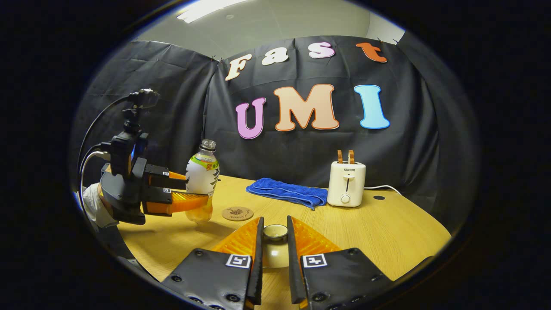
- Which object has the greater depth, the bottle at (202, 181) or the blue towel at (286, 193)?
[A] the bottle [B] the blue towel
- B
- I need to know if the toaster at (346, 183) is closer than 0.95 meters to the camera.
[A] No [B] Yes
- B
- What distance separates the coaster at (237, 213) from the camera?
[A] 0.15 meters [B] 0.38 meters [C] 0.60 meters [D] 0.24 meters
- B
- In terms of distance from the camera, does the surface at (296, 227) exceed the surface at (267, 162)?
[A] No [B] Yes
- A
- Of the surface at (345, 66) and the surface at (364, 172), which is a longer way from the camera?
[A] the surface at (364, 172) [B] the surface at (345, 66)
- B
